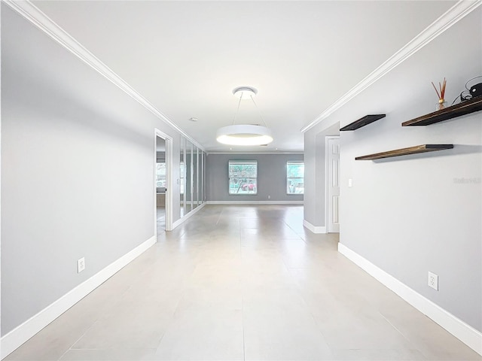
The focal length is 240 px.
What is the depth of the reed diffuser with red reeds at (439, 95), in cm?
184.5
